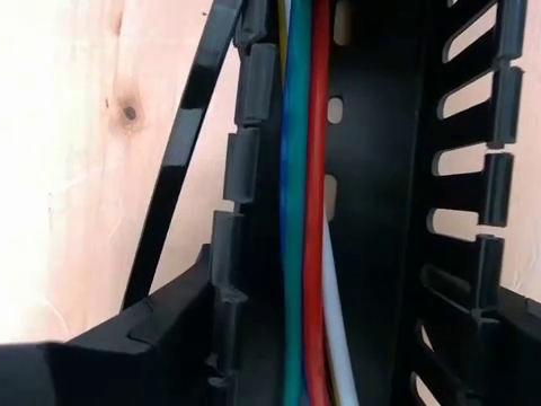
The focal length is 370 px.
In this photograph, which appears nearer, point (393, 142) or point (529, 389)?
point (529, 389)

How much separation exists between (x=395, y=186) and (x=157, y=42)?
2.93 inches

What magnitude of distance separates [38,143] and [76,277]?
0.124ft

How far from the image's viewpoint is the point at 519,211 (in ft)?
0.326

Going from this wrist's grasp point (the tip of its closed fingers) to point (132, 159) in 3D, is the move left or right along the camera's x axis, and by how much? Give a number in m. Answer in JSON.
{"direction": "left", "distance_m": 0.054}

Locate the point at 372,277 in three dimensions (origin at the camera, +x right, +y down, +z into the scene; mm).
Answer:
(27, 20, 95)

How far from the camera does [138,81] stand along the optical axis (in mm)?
101

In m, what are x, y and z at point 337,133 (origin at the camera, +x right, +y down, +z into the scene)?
(0.017, -0.018, 0.093)

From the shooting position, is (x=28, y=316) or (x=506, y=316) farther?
(x=28, y=316)

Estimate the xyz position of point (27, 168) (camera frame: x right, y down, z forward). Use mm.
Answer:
(-65, -9, 102)

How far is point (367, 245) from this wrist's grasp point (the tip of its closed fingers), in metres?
0.019

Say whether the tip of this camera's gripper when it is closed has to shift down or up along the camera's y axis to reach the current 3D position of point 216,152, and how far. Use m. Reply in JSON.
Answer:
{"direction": "up", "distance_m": 0.034}

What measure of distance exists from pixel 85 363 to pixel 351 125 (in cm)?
7.6

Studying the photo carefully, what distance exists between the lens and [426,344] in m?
0.089

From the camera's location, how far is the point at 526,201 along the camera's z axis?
0.099 m

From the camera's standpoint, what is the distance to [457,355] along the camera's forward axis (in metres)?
0.078

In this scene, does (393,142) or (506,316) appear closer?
(506,316)

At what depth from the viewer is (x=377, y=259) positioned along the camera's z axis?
9.5 cm

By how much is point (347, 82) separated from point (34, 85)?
8.3 centimetres

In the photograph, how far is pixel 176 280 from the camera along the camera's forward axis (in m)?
0.084

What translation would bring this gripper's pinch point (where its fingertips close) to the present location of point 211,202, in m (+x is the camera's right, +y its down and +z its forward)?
(-0.033, -0.020, -0.007)

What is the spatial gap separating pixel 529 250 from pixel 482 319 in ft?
0.150

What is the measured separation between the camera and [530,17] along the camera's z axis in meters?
0.098

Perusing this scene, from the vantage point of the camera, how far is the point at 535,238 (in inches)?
3.91

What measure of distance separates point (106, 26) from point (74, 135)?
3.1cm
